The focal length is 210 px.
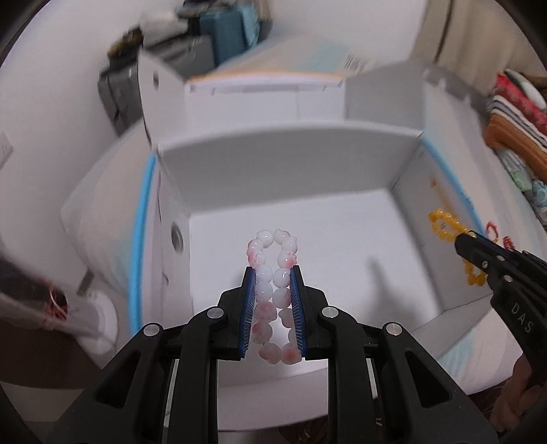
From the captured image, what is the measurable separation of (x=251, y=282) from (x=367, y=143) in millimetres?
217

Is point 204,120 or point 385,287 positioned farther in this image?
point 204,120

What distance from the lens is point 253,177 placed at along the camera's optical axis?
24.2 cm

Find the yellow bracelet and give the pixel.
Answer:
[444, 224]

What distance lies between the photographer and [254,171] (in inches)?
9.21

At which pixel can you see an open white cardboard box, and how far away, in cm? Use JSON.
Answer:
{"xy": [290, 163], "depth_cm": 23.4}

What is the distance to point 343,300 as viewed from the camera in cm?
22.7

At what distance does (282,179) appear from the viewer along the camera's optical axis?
25.4 cm

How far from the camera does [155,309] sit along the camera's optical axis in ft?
0.423

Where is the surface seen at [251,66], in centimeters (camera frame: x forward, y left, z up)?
(60.3, 7.8, 57.8)

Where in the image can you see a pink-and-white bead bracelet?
[271, 252]

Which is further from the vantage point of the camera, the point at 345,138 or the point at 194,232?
the point at 194,232

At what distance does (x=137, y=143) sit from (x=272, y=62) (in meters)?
0.608

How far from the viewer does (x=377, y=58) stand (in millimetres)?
779

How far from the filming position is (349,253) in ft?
0.844

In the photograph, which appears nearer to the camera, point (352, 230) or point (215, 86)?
point (352, 230)

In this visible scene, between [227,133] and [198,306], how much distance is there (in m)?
0.191

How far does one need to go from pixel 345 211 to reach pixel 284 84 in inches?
11.33

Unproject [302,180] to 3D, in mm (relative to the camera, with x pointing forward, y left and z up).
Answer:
(263, -39, 57)

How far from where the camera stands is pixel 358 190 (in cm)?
30.3
